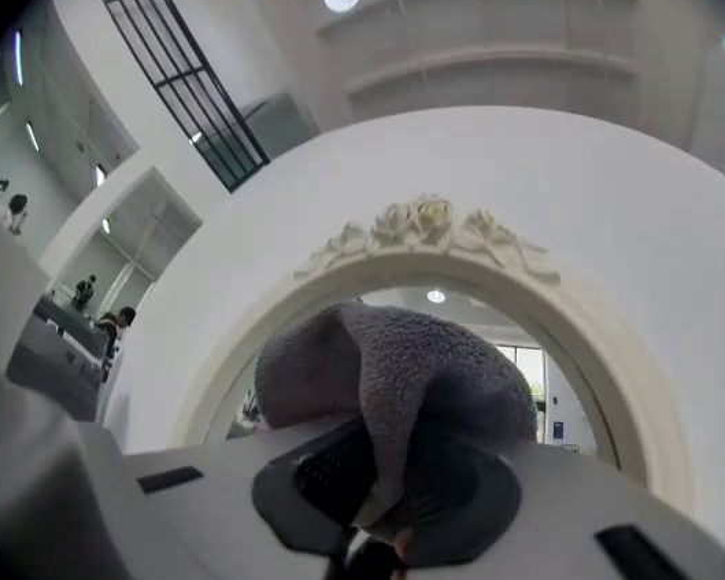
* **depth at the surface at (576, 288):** 12 cm
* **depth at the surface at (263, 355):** 11 cm
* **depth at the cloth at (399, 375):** 8 cm
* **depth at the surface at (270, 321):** 27 cm
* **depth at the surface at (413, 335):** 8 cm
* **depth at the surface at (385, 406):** 8 cm
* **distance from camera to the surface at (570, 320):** 11 cm
